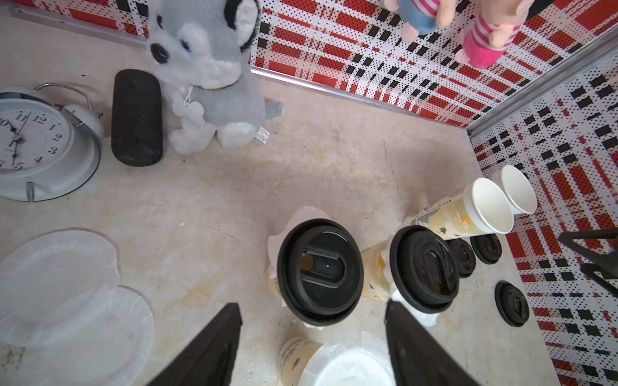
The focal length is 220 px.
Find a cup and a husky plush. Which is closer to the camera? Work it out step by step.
Cup: pixel (475, 212), depth ≈ 33.1 cm
Husky plush: pixel (202, 32), depth ≈ 22.9 cm
Depths: 22.9 < 33.1
Closer: husky plush
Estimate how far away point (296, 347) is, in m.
0.28
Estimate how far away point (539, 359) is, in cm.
49.0
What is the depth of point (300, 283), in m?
0.18
